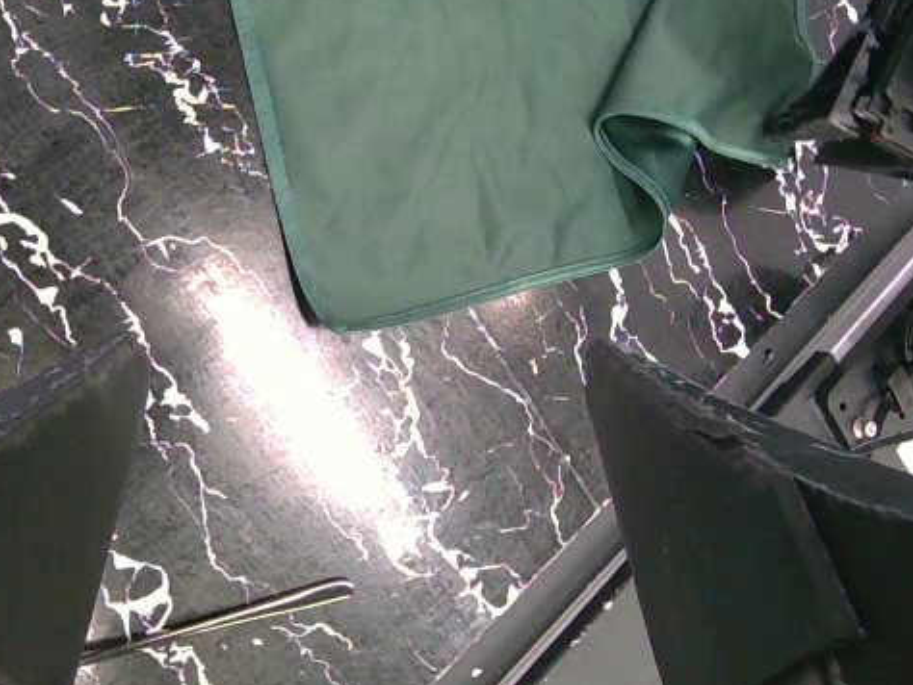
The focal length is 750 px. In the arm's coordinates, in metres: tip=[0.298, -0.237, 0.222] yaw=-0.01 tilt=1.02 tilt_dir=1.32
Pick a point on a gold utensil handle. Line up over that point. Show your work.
Gold utensil handle: pixel (224, 616)
Where the gripper would land: (204, 341)
Gap right in the picture ≈ 0.014 m
Gap up in the picture ≈ -0.123 m
Picture right, in the arm's axes = (cos(yaw), sin(yaw)) = (cos(-0.01), sin(-0.01)) = (1.000, -0.010)
Picture up, in the arm's axes = (-sin(yaw), cos(yaw)) = (0.010, 1.000)
Move = gap right · picture right + gap up · picture up = 0.014 · (1.000, -0.010) + (-0.123) · (0.010, 1.000) = (0.013, -0.123) m
Goal = tip + move = (0.298, -0.237) + (0.013, -0.123) = (0.311, -0.360) m
Length of the move = √(0.013² + (-0.123)²) = 0.124 m
Lined up already (within 0.02 m)? 0.124 ≥ 0.02, so no
